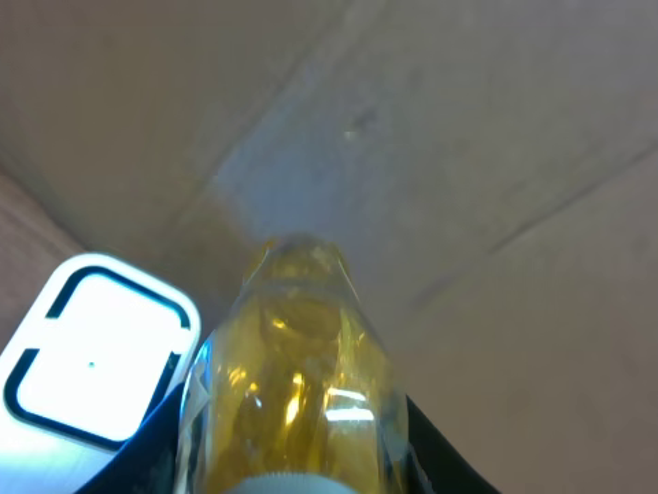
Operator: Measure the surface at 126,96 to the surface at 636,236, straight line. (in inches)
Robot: Straight line: 11.7 inches.
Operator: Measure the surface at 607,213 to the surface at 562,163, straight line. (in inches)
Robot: Straight line: 1.3 inches.
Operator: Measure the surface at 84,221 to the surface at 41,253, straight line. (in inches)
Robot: Straight line: 1.6 inches.
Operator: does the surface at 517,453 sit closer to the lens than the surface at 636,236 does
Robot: no
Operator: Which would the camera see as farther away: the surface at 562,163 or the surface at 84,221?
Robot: That would be the surface at 84,221.
